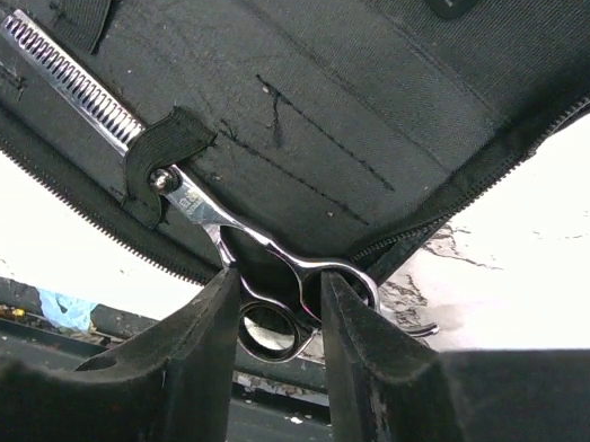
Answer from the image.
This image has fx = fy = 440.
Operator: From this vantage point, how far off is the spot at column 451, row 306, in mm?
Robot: 151 mm
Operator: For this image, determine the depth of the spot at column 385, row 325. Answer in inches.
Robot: 3.7 in
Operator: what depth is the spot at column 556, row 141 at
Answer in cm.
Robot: 12.7 cm
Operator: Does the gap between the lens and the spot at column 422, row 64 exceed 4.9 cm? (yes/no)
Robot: yes
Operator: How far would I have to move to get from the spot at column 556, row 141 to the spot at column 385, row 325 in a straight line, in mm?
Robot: 80 mm
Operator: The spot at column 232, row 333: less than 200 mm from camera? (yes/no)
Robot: yes
